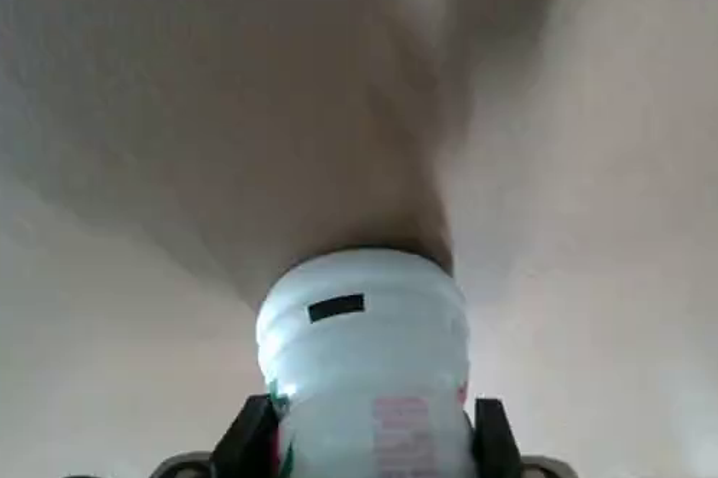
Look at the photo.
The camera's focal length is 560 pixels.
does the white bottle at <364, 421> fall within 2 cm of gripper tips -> nope
